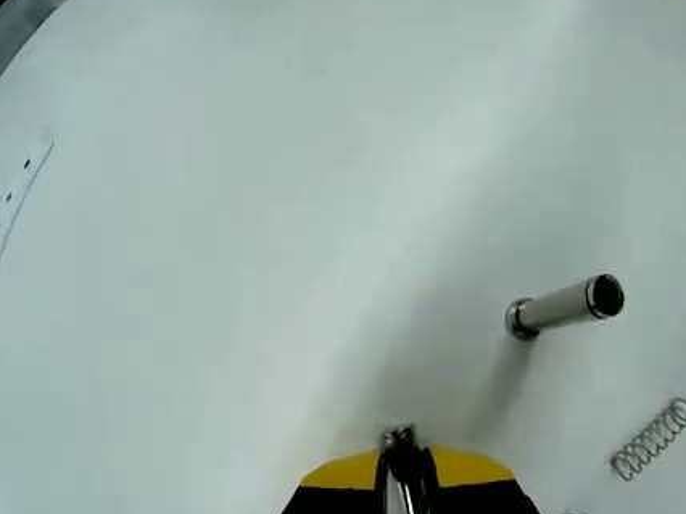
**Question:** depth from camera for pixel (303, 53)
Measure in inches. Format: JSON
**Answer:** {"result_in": 7.2}

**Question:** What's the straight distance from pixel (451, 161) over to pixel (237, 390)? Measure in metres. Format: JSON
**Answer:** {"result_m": 0.141}

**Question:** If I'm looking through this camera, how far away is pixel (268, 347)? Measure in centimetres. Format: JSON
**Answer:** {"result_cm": 13.8}

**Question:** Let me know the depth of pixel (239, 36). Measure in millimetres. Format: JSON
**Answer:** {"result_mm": 197}

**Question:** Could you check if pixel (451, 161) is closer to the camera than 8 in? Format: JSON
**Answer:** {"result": true}

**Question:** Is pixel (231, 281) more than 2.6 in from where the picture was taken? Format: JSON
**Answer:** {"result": true}

